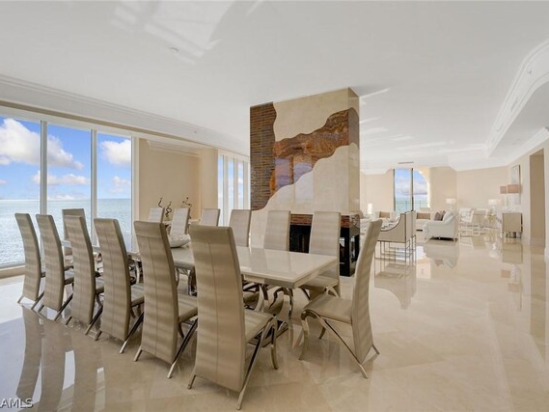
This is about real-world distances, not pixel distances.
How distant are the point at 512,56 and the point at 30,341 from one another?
5.99 meters

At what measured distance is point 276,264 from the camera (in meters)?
2.21

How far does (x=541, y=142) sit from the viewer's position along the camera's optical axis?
19.8 feet

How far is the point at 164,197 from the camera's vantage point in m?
7.00

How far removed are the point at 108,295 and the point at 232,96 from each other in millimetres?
3691

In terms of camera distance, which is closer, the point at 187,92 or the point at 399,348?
the point at 399,348

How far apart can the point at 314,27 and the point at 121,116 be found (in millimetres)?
4330

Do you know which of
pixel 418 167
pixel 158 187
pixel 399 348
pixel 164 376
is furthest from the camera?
pixel 418 167

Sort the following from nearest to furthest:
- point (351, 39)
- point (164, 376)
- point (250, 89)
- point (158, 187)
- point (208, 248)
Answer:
point (208, 248) < point (164, 376) < point (351, 39) < point (250, 89) < point (158, 187)

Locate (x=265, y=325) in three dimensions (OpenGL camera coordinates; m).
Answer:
(-0.06, -0.83, -1.94)

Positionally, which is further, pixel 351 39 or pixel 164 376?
pixel 351 39

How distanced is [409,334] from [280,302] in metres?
1.33

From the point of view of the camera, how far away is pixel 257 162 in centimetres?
533

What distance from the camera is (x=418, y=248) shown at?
6912 mm

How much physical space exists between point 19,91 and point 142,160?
2493mm

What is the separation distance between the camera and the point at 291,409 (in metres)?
1.64

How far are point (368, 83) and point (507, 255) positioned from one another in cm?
481

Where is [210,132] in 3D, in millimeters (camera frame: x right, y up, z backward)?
(-1688, 1936, -7393)

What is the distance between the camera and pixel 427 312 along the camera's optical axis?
3.03m

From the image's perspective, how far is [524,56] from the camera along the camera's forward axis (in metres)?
3.47

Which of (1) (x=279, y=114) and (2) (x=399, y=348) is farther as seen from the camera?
(1) (x=279, y=114)

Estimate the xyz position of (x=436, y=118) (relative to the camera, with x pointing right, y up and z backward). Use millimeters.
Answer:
(3541, 1920, -6150)

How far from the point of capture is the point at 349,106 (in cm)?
446
